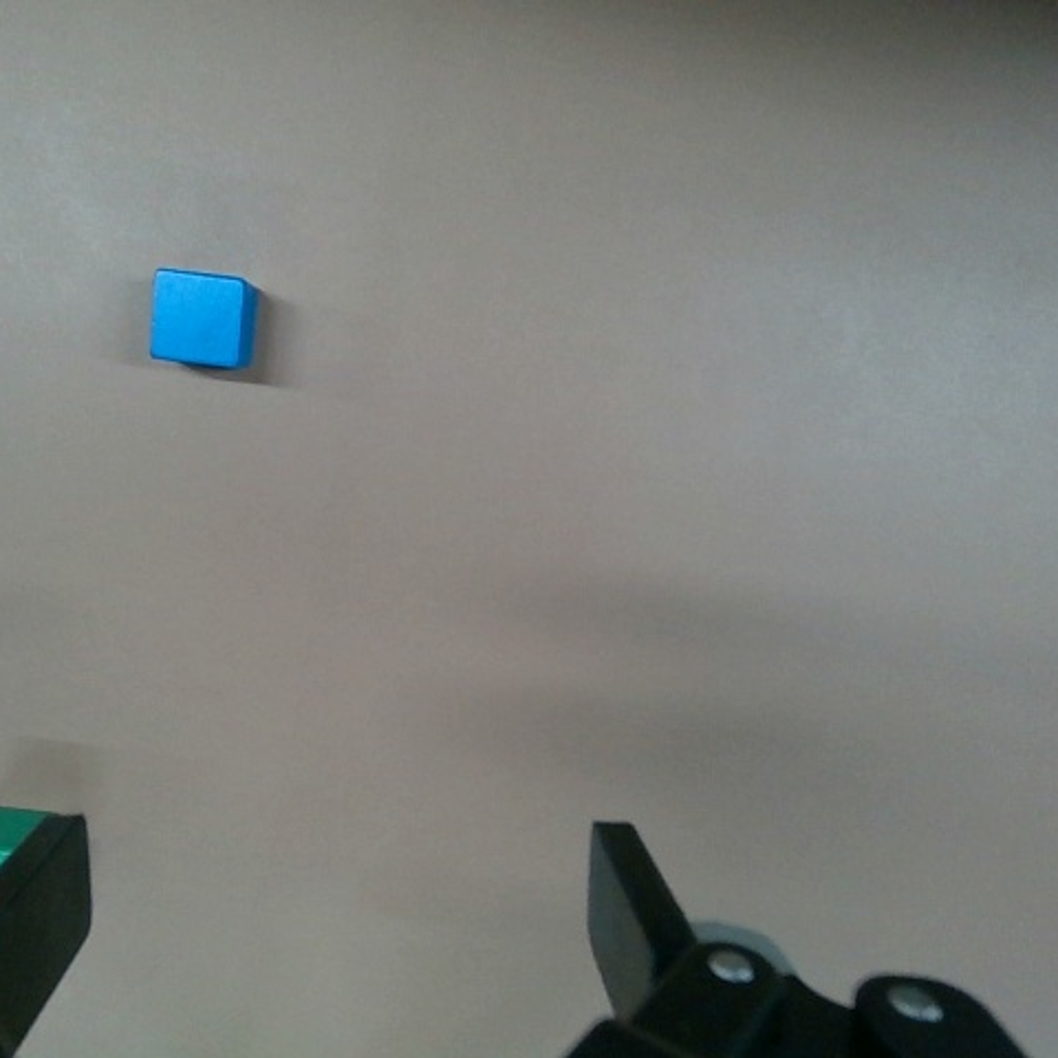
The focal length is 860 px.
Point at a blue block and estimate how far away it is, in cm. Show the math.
Location: (206, 314)
Opposite edges: (199, 363), (207, 273)
Apparent span = √((207 − 199)² + (363 − 273)²) = 90 px
Actual span ≈ 4.9 cm
Depth = focal length × actual span / apparent span = 860 × 4.9 / 90 = 46.8 cm
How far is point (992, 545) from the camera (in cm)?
55.4
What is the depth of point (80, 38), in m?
0.484
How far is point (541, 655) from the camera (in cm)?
56.3
